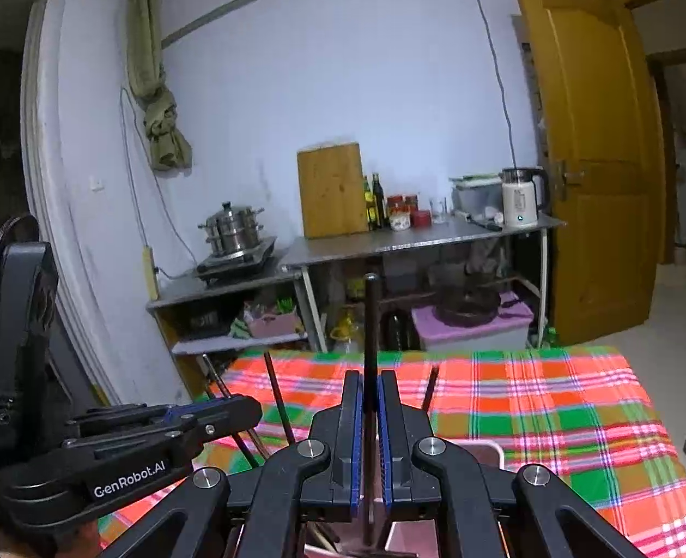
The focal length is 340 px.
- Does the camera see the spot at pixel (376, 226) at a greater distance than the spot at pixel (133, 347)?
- Yes
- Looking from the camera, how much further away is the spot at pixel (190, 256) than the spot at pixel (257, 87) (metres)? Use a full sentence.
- The additional distance from the camera to the spot at pixel (190, 256), beyond the spot at pixel (257, 87), is 0.26 meters.
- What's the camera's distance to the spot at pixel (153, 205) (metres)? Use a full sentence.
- Seen from the camera, the spot at pixel (153, 205) lies at a depth of 1.44 meters.
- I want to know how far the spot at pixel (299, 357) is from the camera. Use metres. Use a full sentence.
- The distance between the lens and the spot at pixel (299, 357) is 0.66 meters.
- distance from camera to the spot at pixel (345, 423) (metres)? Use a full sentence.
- The distance between the lens and the spot at pixel (345, 423) is 0.09 meters.
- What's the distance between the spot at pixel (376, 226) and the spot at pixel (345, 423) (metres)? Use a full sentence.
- Going straight from the spot at pixel (376, 226) to the spot at pixel (345, 423) covers 1.58 meters.
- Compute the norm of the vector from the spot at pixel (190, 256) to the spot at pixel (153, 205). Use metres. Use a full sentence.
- Measured in 3D, the distance from the spot at pixel (190, 256) to the spot at pixel (153, 205) is 0.39 meters.
